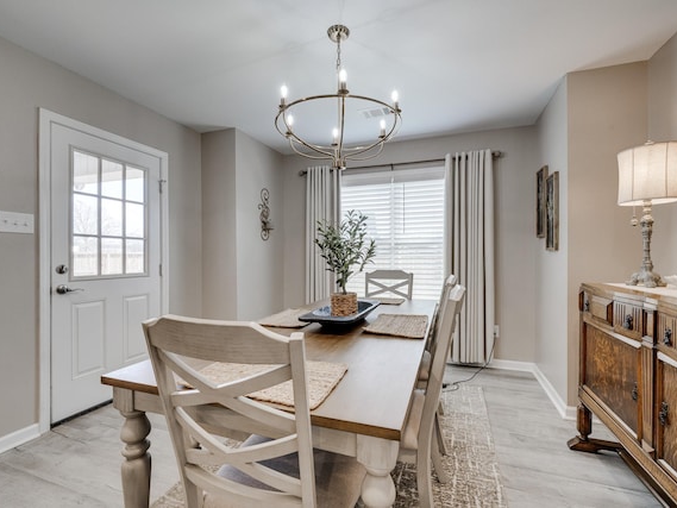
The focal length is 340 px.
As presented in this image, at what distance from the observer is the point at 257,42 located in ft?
6.86

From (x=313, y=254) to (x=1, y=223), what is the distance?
8.83 feet

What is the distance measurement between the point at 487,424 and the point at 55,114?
3632 millimetres

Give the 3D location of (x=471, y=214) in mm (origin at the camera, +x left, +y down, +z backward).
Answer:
(-1386, -408, -3459)

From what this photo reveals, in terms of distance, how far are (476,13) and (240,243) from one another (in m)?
2.76

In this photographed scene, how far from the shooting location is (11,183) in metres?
2.14

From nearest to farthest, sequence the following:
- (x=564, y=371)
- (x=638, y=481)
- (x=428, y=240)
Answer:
(x=638, y=481) → (x=564, y=371) → (x=428, y=240)

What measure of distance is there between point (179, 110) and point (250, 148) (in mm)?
822

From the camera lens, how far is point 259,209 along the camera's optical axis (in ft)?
12.7

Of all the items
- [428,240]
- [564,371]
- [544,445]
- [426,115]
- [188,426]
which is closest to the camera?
[188,426]

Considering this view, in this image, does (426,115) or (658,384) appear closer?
(658,384)

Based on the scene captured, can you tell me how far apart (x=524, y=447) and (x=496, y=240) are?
2.04 m

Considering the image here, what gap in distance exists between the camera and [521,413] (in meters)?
2.44

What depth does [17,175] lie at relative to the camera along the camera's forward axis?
7.11 feet

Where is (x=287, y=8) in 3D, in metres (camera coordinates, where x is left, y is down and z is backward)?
(0.27, -1.30, -1.80)

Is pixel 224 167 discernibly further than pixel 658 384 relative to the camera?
Yes

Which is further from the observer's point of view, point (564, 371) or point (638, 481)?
point (564, 371)

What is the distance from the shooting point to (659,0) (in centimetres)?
169

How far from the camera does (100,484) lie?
1.75 meters

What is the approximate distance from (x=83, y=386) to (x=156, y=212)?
1.50m

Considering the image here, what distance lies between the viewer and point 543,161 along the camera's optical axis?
304 centimetres

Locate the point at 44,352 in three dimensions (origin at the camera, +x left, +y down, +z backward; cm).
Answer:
(194, 65, -228)

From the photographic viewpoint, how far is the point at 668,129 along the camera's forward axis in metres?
2.01
